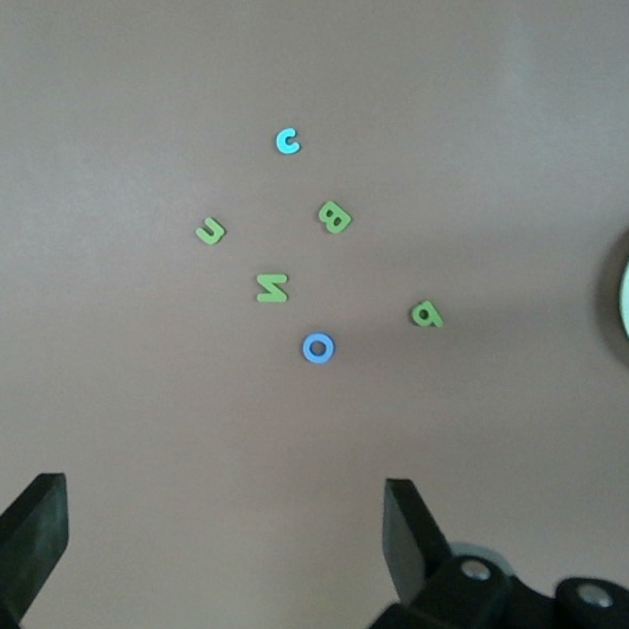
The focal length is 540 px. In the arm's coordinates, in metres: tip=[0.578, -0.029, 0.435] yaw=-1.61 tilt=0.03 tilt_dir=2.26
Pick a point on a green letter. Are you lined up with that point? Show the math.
Green letter: pixel (270, 281)
Spot straight below the gripper: (259, 316)
Gap right in the image ≈ 0.012 m
Gap up in the image ≈ 0.039 m
Image right, in the arm's axes = (cos(yaw), sin(yaw)) = (cos(-1.61), sin(-1.61)) = (-0.039, -0.999)
Image up, in the arm's axes = (-sin(yaw), cos(yaw)) = (0.999, -0.039)
Move = gap right × image right + gap up × image up = 0.012 × (-0.039, -0.999) + 0.039 × (0.999, -0.039) = (0.038, -0.014) m
New position = tip + move = (0.578, -0.029) + (0.038, -0.014) = (0.616, -0.043) m
Length of the move = √(0.038² + (-0.014)²) = 0.040 m
Lined up (within 0.02 m)? 0.040 ≥ 0.02, so no
